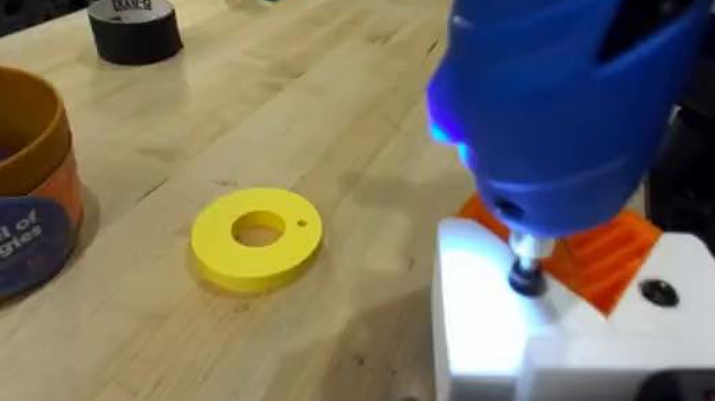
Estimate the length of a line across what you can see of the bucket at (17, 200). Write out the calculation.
Actual span ≈ 13.8 cm
Edge pixels: (28, 74), (28, 289)
Apparent span = 289 - 74 = 215 px
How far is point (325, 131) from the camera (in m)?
0.496
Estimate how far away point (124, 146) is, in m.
0.439
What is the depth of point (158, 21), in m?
0.544
